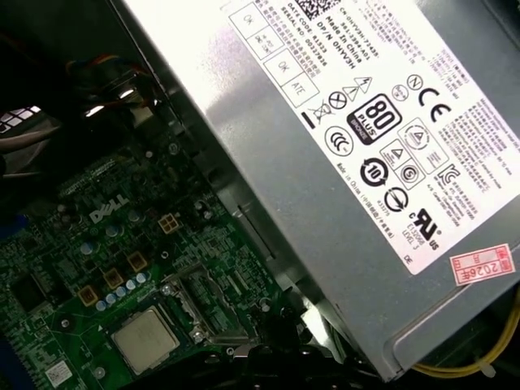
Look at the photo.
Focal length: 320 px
Operator: Give me the width of the cpu at x=147, y=340, please.
Robot: 3.3 centimeters
Operator: Tell me which of the power supply box at x=341, y=162 and the cpu at x=147, y=340 sits nearer to the lens.
Robot: the power supply box
